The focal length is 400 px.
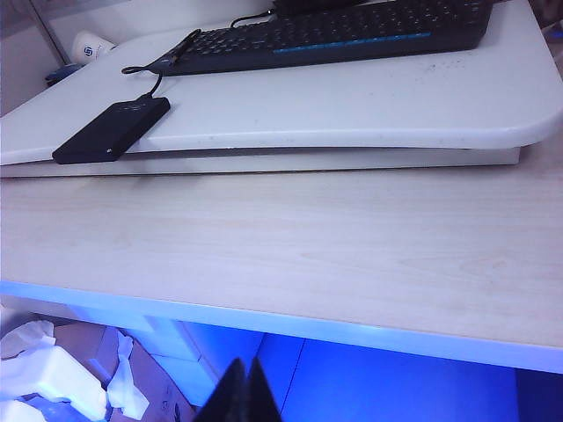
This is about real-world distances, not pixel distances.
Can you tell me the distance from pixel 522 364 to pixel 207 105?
38.1cm

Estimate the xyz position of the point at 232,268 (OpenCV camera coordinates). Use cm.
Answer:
(-4.4, 4.8, 32.7)

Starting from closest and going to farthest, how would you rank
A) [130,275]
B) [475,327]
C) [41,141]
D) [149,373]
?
[475,327], [130,275], [41,141], [149,373]

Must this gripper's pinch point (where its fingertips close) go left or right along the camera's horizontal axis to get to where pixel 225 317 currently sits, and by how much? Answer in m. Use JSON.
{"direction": "left", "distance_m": 0.037}

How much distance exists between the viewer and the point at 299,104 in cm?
40.1

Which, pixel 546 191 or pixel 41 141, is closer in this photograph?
pixel 546 191

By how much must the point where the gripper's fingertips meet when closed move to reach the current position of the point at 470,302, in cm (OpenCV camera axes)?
(12.4, 2.1, 15.7)

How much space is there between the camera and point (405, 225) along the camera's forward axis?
318mm

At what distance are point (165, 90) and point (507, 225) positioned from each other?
1.432ft

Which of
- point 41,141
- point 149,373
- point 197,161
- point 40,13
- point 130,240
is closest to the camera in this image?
point 130,240

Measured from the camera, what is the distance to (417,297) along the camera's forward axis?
265mm

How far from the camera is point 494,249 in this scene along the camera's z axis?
0.279 metres

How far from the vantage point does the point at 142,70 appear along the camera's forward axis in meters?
0.635

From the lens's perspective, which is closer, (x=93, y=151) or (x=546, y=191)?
(x=546, y=191)

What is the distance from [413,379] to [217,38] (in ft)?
2.875

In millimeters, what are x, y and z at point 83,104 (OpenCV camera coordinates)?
(-289, -150, 571)

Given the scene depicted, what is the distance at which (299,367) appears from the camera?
1.068 metres

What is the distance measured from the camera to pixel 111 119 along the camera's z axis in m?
0.463

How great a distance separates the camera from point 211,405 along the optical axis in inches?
3.11

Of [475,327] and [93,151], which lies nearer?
[475,327]

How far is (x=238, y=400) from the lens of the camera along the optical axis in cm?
8.1

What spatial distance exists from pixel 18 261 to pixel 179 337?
392 millimetres

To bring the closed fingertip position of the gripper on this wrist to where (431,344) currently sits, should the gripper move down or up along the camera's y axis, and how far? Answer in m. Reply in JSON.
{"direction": "down", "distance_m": 0.045}

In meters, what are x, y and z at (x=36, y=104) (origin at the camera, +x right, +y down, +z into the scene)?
(-0.395, -0.167, 0.635)

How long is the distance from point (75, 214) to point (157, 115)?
145 millimetres

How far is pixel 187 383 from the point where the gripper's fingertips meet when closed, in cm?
88.9

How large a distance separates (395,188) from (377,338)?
14.6 centimetres
